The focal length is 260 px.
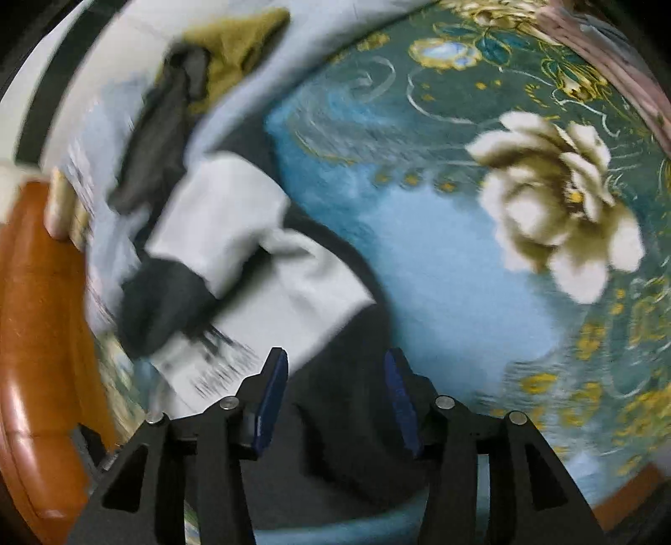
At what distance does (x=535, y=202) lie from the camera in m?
0.135

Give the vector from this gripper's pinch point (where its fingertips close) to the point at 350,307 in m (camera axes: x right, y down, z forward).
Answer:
(0.010, -0.023, 0.046)

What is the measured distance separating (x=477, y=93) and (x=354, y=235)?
18.2 centimetres

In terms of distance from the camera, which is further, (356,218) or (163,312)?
(163,312)

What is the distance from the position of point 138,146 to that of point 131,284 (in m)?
0.235

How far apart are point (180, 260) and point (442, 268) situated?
0.256 meters

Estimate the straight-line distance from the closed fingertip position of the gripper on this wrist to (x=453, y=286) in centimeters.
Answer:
9.6

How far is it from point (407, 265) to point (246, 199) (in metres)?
0.139

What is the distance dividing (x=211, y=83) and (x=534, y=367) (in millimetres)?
514

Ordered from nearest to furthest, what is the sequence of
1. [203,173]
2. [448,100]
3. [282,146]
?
[448,100]
[203,173]
[282,146]

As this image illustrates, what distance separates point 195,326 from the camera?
0.894ft

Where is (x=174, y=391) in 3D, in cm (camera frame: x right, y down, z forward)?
(-23.5, 15.3, 30.5)

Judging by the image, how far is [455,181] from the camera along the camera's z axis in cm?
16.7

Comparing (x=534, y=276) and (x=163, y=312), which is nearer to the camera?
(x=534, y=276)

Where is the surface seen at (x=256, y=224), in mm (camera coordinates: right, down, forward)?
(-63, -50, 196)

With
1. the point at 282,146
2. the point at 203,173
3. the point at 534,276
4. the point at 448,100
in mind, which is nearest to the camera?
the point at 534,276

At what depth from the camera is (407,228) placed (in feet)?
0.603

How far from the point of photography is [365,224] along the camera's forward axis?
200mm

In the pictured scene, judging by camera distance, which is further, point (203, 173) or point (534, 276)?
point (203, 173)

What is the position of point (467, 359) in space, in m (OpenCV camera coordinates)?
(0.091, 0.049, 0.155)

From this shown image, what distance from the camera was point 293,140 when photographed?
0.818 feet

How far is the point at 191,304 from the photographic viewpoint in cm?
25.3

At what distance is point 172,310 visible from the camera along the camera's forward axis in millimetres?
267

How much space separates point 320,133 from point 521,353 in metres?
0.266

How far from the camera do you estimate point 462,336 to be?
0.158 metres

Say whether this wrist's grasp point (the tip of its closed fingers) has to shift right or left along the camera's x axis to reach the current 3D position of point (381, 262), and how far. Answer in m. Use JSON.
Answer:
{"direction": "right", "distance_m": 0.034}

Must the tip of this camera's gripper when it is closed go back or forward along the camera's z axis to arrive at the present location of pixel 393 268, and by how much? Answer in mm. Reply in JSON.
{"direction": "forward", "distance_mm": 57}
